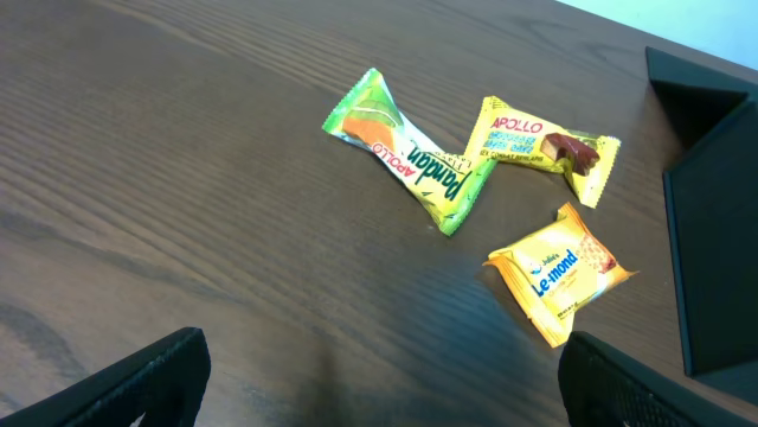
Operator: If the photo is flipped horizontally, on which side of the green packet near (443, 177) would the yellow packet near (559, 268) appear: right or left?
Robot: left
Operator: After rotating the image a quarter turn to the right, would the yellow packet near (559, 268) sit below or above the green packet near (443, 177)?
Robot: below
